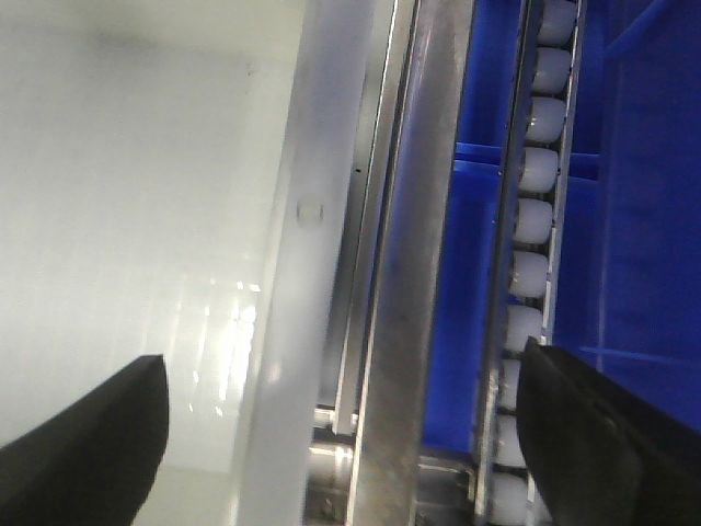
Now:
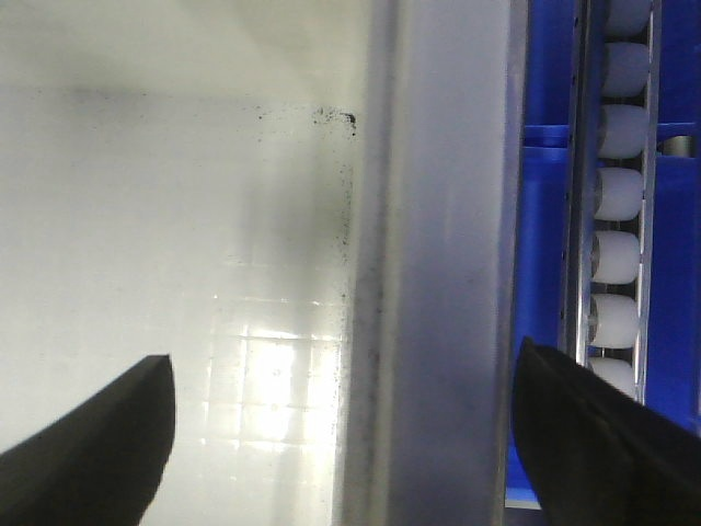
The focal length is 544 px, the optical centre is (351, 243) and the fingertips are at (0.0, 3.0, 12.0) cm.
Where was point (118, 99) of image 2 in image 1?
[131, 46]
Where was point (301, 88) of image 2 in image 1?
[284, 51]
